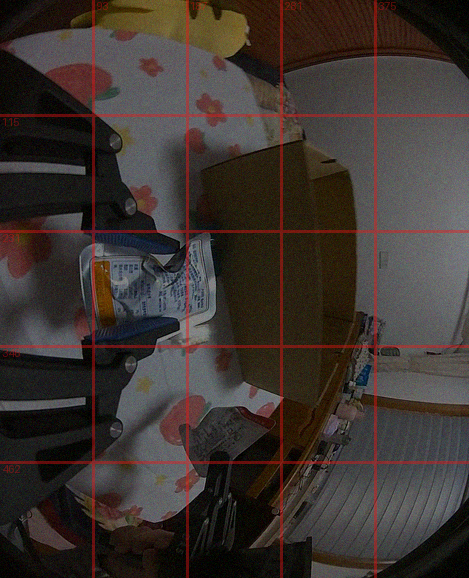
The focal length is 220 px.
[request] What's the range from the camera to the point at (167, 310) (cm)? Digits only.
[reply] 12.2
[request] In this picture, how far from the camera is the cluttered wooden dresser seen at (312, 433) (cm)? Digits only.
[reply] 107.8
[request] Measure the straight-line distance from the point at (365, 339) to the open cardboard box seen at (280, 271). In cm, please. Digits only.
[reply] 194.0
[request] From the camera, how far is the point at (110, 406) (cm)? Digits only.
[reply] 6.5
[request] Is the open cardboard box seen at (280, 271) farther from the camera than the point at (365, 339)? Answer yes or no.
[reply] no
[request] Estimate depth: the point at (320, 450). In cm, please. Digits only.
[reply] 118.3
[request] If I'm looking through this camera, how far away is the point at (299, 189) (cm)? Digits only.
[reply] 16.0
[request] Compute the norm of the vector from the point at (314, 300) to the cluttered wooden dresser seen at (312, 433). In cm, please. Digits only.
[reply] 133.2
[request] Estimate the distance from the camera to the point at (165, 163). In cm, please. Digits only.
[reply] 18.7
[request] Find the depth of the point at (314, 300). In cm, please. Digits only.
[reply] 19.0
